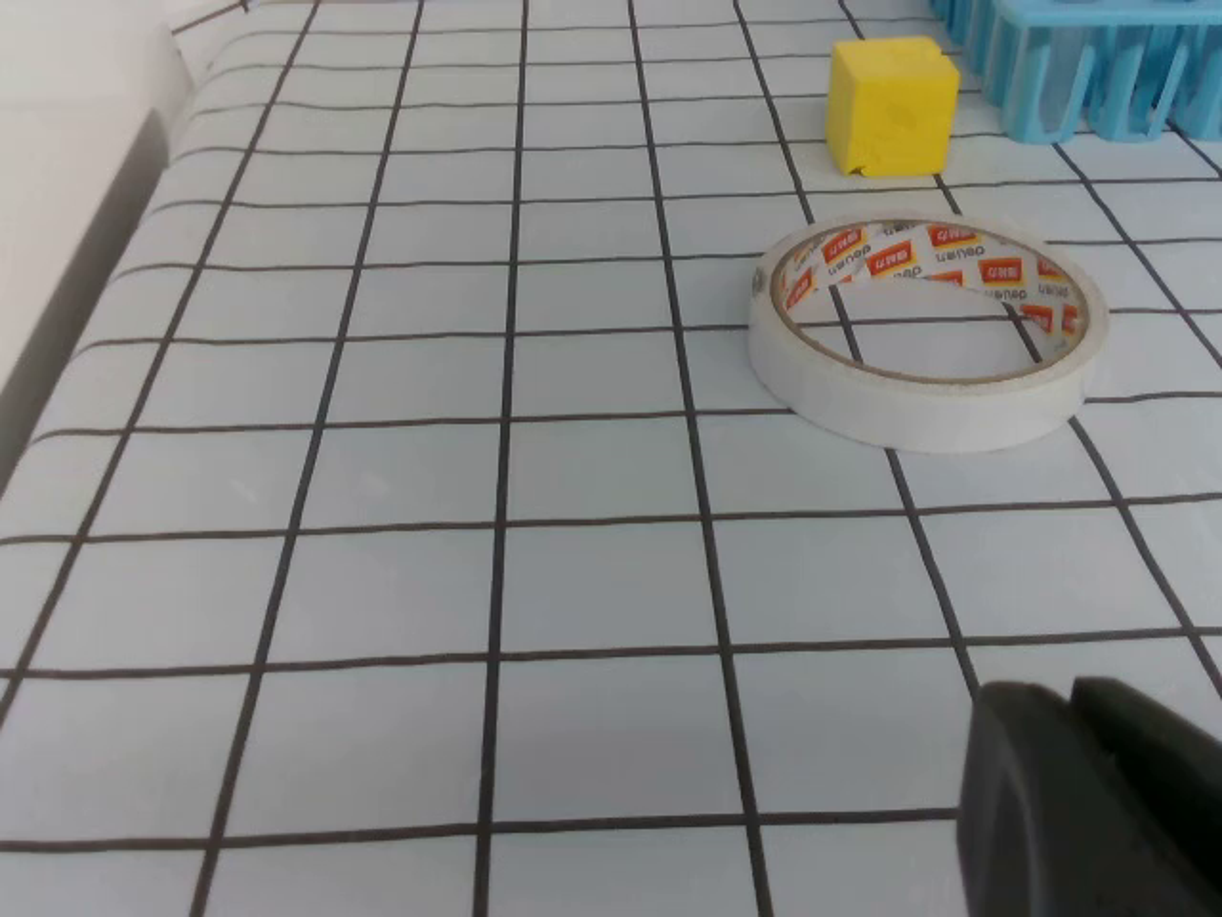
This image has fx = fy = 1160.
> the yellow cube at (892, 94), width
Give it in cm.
approx. 4.5cm
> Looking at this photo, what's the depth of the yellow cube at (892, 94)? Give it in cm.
approx. 40.4cm
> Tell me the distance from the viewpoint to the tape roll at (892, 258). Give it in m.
approx. 0.365m
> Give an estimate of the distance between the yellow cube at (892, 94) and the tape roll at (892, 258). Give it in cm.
approx. 7.5cm
